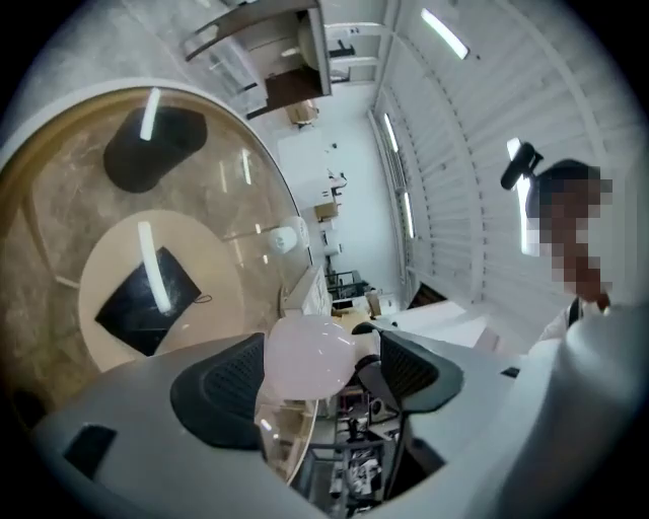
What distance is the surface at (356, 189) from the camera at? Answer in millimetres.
4675 millimetres
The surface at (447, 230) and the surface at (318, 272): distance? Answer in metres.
3.693 metres
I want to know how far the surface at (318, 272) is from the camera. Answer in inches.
17.1 inches
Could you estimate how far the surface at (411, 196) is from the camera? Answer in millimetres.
3919 millimetres
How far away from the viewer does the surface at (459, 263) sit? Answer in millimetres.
2570 millimetres
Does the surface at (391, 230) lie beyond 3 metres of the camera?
yes
